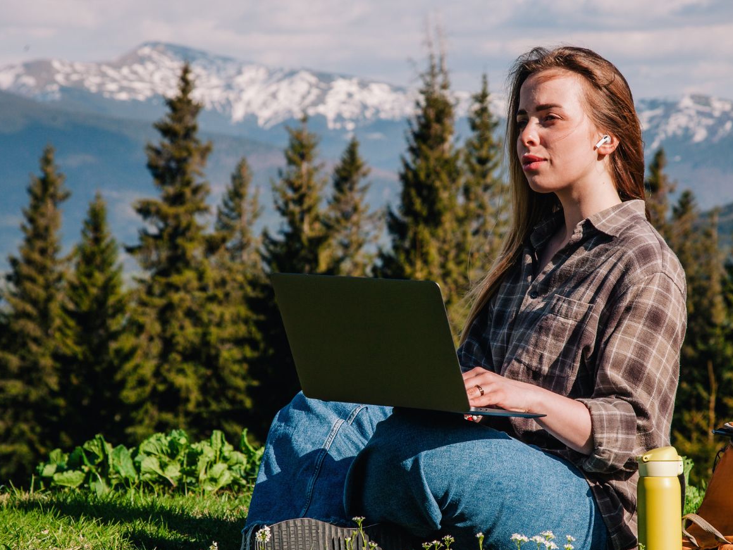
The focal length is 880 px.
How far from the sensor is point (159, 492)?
208 inches

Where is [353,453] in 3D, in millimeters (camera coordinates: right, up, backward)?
(-46, -663, -3280)

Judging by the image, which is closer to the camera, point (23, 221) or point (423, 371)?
point (423, 371)

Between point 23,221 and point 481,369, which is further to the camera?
point 23,221

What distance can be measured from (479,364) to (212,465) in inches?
105

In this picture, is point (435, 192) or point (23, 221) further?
point (23, 221)

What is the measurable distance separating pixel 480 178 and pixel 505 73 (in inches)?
1745

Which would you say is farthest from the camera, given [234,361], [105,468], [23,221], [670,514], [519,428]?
[23,221]

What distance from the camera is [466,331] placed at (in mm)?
3626

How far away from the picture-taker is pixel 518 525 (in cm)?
271

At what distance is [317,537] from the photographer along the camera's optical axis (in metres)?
2.85

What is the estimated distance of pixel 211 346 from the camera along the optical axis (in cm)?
3631

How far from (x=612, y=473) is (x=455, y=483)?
1.96 ft

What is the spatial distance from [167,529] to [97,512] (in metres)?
0.55

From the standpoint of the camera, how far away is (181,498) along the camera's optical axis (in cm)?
498

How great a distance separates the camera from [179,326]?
36.7 meters

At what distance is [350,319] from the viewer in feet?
8.81

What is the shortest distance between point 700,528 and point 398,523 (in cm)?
100

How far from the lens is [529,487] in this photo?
2672 mm

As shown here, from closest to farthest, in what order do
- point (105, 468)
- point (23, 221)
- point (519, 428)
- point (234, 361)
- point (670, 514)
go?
1. point (670, 514)
2. point (519, 428)
3. point (105, 468)
4. point (234, 361)
5. point (23, 221)

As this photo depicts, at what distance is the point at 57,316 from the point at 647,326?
37.1 m

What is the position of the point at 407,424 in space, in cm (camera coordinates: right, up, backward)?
(13, -47, -275)

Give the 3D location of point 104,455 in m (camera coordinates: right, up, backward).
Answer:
(-1.60, -1.11, -5.50)
